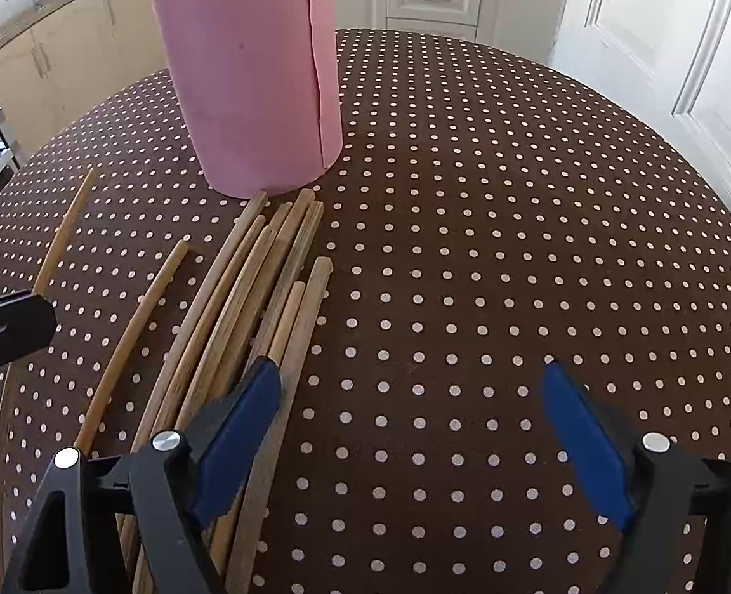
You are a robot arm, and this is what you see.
Give me the depth of the surface at (121, 257). (Unit: centimetres) Format: JSON
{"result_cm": 17.8}
Let me know whether the surface at (674, 204) is farther from the camera than 8.7 cm. Format: JSON
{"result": true}
What's the camera's distance to the surface at (292, 522)? (Unit: centimetres) Format: JSON
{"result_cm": 11.5}
Estimate the camera's range to the surface at (660, 197). (Unit: centimetres) Format: JSON
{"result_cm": 18.7}
Find the depth of the surface at (631, 485). (Unit: centimetres) Format: JSON
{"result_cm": 6.0}
The surface at (88, 256): how much farther than the surface at (487, 310)? (Unit: centimetres) Format: JSON
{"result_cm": 2.6}
